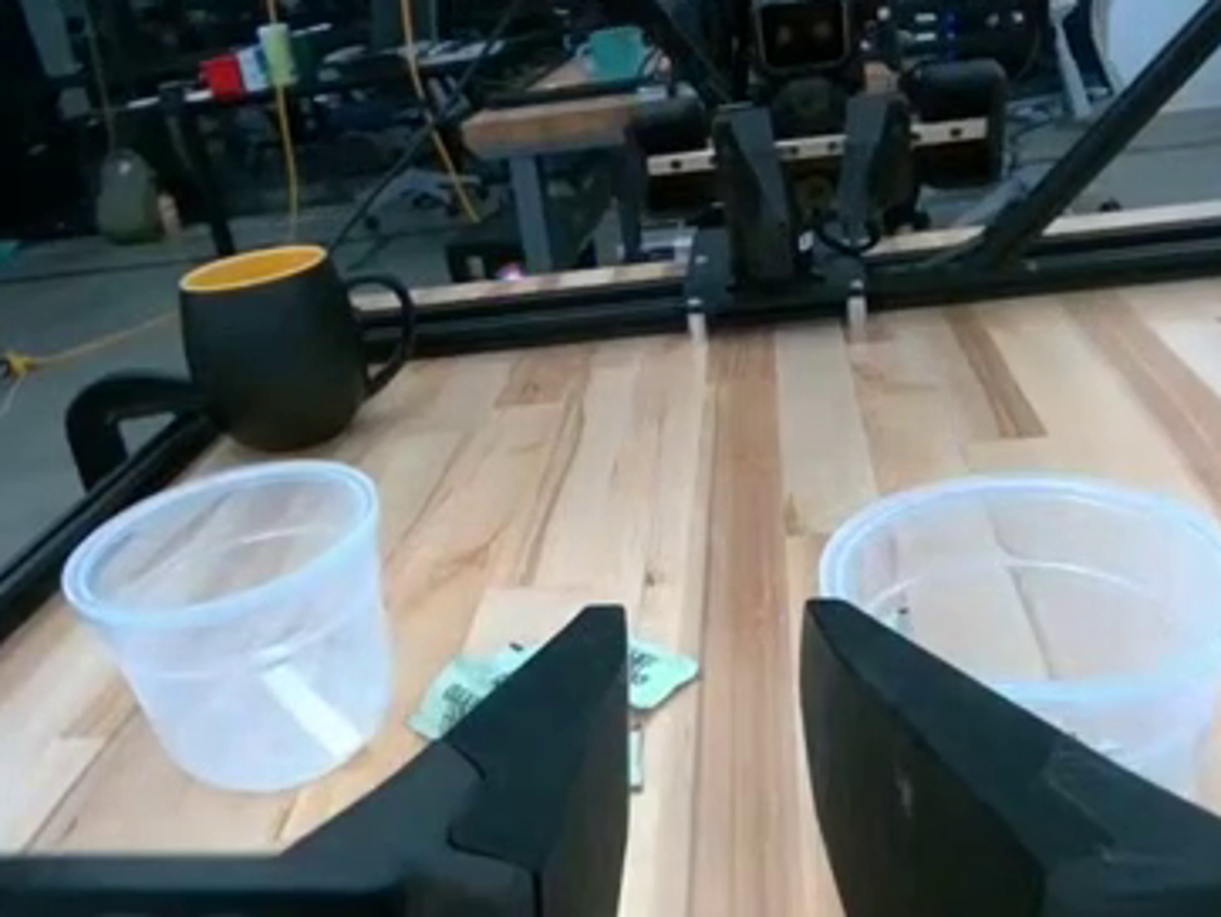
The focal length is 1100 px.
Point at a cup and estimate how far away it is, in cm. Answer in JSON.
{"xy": [274, 534], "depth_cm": 41.4}
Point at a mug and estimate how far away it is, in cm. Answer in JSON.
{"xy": [285, 379], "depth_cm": 62.7}
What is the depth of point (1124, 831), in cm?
6.2
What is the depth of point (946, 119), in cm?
54.8
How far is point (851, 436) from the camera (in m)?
0.573
